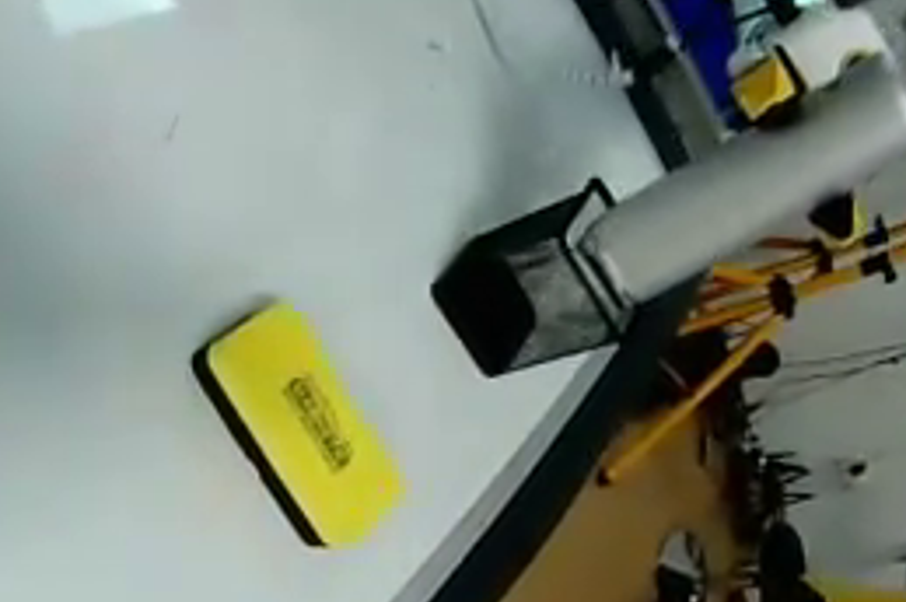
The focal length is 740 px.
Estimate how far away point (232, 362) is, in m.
0.305
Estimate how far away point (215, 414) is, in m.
0.316
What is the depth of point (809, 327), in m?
2.309
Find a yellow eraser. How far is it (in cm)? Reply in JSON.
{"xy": [299, 428], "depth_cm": 31.3}
